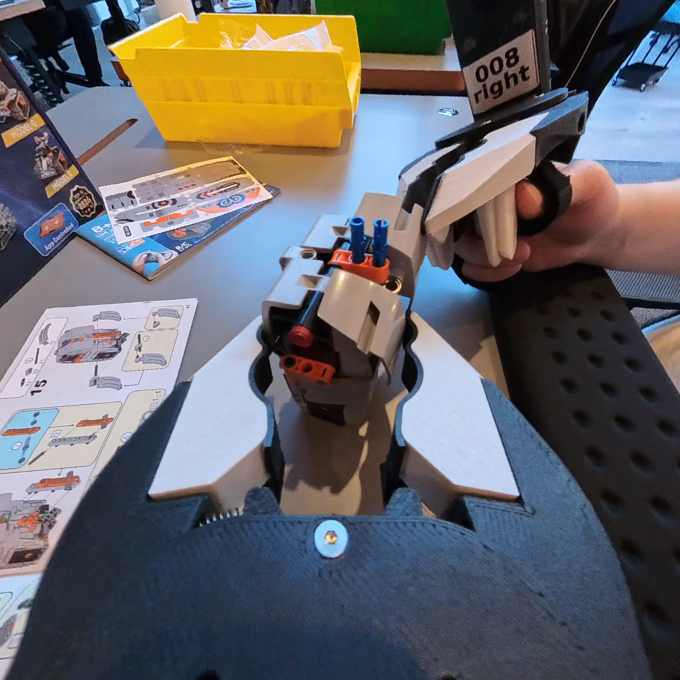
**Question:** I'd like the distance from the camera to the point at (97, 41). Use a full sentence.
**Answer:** From the viewpoint of this photo, the point at (97, 41) is 2603mm away.

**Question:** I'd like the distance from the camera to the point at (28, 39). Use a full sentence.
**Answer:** From the viewpoint of this photo, the point at (28, 39) is 1342mm away.

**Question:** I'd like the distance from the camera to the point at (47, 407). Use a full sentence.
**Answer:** From the viewpoint of this photo, the point at (47, 407) is 192mm away.

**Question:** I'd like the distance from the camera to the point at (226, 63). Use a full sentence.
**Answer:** From the viewpoint of this photo, the point at (226, 63) is 341mm away.

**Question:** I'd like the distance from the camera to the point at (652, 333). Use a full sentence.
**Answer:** From the viewpoint of this photo, the point at (652, 333) is 243mm away.

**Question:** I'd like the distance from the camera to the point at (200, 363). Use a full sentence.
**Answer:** From the viewpoint of this photo, the point at (200, 363) is 215mm away.

